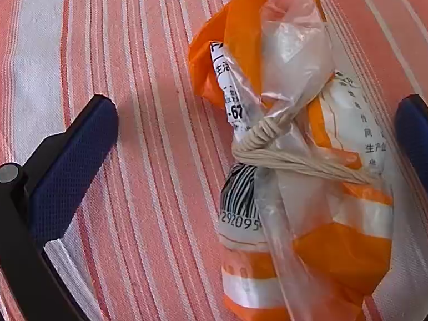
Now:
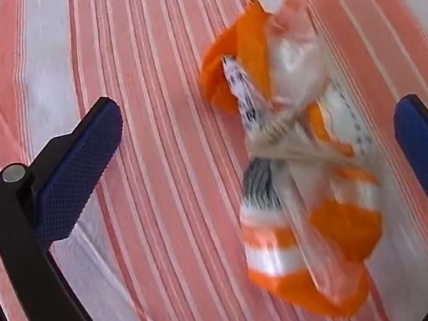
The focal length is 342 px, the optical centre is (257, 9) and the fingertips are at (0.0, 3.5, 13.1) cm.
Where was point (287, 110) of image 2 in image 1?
[279, 108]
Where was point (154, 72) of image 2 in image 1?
[144, 62]
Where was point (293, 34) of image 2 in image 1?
[293, 18]
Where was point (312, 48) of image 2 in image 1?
[315, 34]
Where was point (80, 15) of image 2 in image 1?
[75, 2]
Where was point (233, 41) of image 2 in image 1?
[222, 25]
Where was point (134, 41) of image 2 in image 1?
[126, 29]
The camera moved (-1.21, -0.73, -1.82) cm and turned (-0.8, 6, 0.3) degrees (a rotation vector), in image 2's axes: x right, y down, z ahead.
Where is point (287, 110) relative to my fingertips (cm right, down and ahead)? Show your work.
In image 1: (279, 108)
Lens distortion: small
Without the rotation = (279, 108) rotated by (0.8, -6, -0.3) degrees = (244, 103)
Parallax in x = 244 - 287 = -43 px
Pixels from centre = 244 - 257 = -13 px
Depth = (focal length · move right - pixels from centre · move ahead) / parallax = (342 · (-1.21) - (-13) · (-1.82)) / (-43) = (-413.82 - 23.66) / (-43) = -437.48 / (-43) = 10.2 cm
Right of the camera = (x - centre x) · depth / focal length = (287 - 257) · 10.2 / 342 = 0.9 cm
Down from the camera = (y - centre y) · depth / focal length = (110 - 9) · 10.2 / 342 = 3.0 cm
From the fingertips = (right, down, depth) - fingertips = (0.9, 3.0, 10.2) - (0.0, 3.5, 13.1) = (0.9, -0.5, -2.9) cm
Would the fingertips close on that exact spot? maybe
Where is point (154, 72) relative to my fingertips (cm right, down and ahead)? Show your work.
In image 1: (144, 62)
Lens distortion: small
Without the rotation = (144, 62) rotated by (0.8, -6, -0.3) degrees = (103, 60)
Parallax in x = 103 - 154 = -51 px
Pixels from centre = 103 - 257 = -154 px
Depth = (focal length · move right - pixels from centre · move ahead) / parallax = (342 · (-1.21) - (-154) · (-1.82)) / (-51) = (-413.82 - 280.28) / (-51) = -694.1 / (-51) = 13.6 cm
Right of the camera ≈ -4.3 cm
Down from the camera ≈ 2.6 cm
From the fingertips = (right, down, depth) - fingertips = (-4.3, 2.6, 13.6) - (0.0, 3.5, 13.1) = (-4.3, -0.9, 0.5) cm
Would the fingertips close on that exact spot? maybe
